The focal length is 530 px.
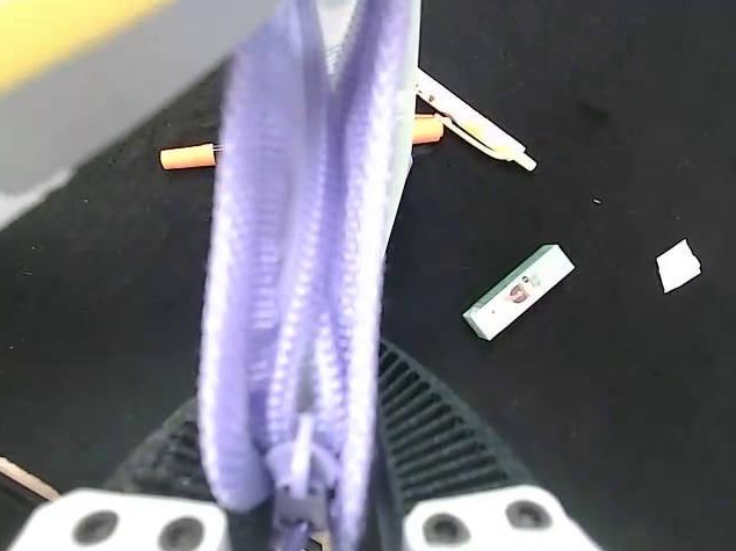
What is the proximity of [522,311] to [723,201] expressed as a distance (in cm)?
13.6

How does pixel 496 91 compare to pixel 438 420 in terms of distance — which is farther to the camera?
pixel 496 91

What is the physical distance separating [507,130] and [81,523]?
0.266 metres

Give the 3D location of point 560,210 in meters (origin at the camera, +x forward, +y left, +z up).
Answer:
(0.289, -0.105, 0.036)

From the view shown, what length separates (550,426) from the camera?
29.2 centimetres

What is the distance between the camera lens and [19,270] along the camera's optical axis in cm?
26.3

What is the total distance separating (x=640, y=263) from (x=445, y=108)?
0.139m

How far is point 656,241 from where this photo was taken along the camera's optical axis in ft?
0.969

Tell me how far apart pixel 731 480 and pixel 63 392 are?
37.1 cm

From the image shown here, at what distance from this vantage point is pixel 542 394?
291 millimetres

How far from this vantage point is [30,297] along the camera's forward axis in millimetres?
264

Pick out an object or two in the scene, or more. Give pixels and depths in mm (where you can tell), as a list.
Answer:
- orange pen (187,157): 266 mm
- white paper scrap (678,263): 297 mm
- pouch (303,229)
- boxed eraser (518,292): 278 mm
- cream pen (478,120): 275 mm

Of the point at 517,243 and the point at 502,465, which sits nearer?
the point at 502,465

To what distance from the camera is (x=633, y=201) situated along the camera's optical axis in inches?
11.55

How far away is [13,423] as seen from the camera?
0.873 ft

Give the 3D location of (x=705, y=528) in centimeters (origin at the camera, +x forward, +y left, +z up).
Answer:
(30.3, -19.3, -14.5)

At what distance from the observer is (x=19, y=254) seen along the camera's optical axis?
0.863 ft

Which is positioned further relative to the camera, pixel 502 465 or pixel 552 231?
pixel 552 231
